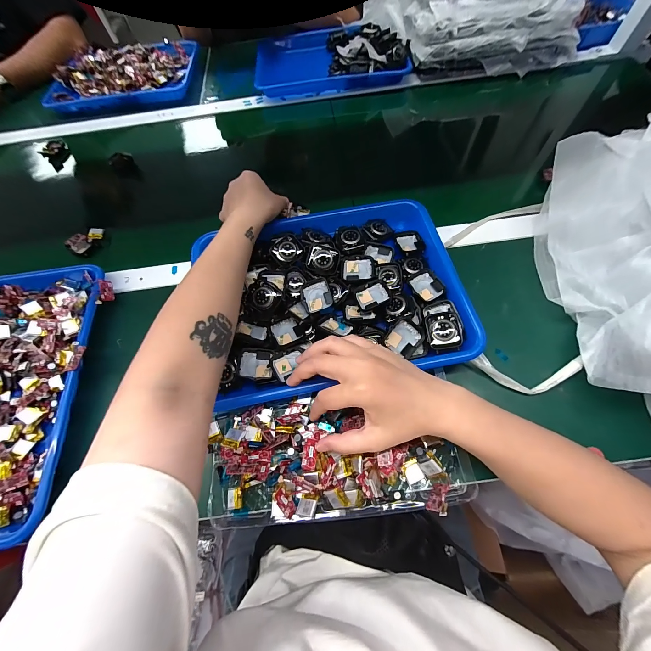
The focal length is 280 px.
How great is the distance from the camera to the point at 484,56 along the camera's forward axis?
0.568 m

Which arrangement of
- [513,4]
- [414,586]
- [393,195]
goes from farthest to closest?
[393,195] → [513,4] → [414,586]

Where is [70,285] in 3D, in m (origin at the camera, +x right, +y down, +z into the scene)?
(-0.364, -0.057, 0.407)

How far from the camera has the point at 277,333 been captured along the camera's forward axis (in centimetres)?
33.6

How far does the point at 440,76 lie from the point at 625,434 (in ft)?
2.291

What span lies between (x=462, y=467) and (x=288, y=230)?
350 millimetres

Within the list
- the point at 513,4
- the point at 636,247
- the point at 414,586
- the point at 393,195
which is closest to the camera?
the point at 414,586

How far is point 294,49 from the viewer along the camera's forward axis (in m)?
0.674

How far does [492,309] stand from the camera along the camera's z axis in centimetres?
36.6

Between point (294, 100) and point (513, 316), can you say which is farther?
point (294, 100)

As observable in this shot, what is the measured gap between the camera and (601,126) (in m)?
0.720

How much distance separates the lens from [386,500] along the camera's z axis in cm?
28.1

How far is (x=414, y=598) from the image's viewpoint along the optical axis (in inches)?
9.58

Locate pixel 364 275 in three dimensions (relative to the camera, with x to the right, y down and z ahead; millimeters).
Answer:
(50, -64, 364)

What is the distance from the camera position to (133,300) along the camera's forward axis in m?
0.416

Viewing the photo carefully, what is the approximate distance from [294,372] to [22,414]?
0.332 m

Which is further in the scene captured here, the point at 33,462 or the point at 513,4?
the point at 513,4

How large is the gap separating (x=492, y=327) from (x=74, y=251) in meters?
0.627

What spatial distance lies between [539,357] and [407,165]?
6.522ft

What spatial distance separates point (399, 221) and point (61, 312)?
0.472 meters

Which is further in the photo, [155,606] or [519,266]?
[519,266]

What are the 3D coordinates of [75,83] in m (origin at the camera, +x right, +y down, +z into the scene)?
(-0.579, -0.558, 0.658)

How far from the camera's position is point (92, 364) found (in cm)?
36.7
